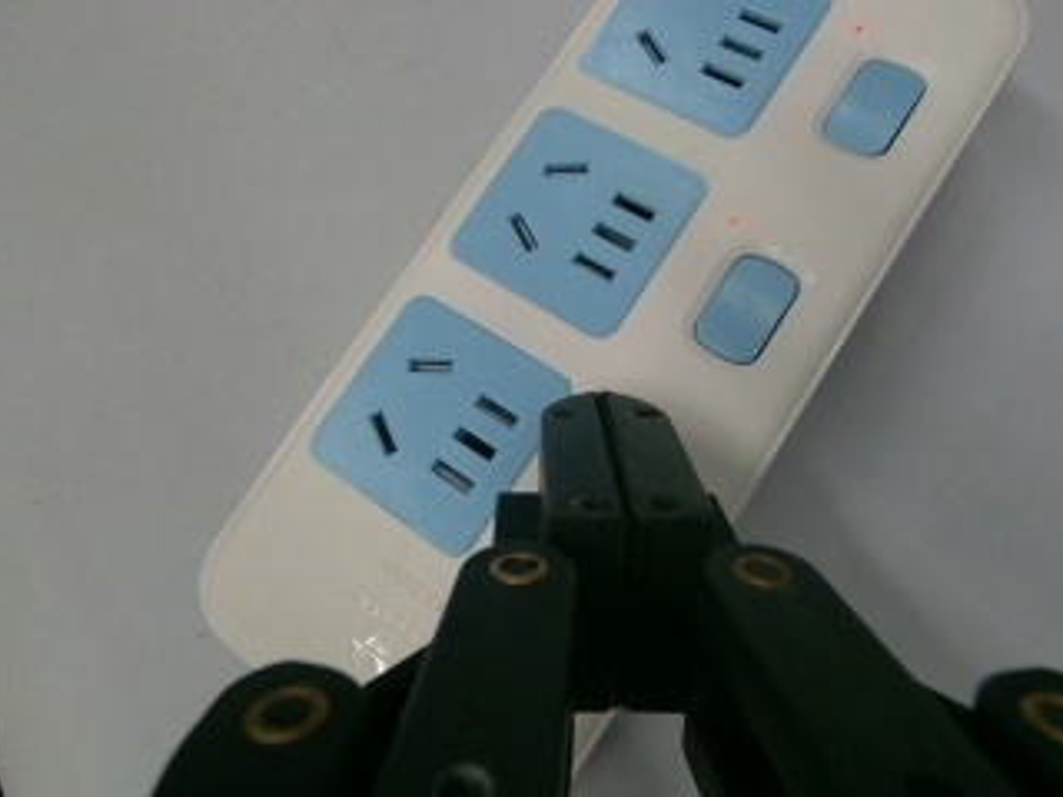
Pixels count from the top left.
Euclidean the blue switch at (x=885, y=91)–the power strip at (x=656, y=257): 4.8 cm
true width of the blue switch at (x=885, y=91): 1.1 cm
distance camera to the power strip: 12.0 cm
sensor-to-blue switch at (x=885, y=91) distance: 12.0 cm
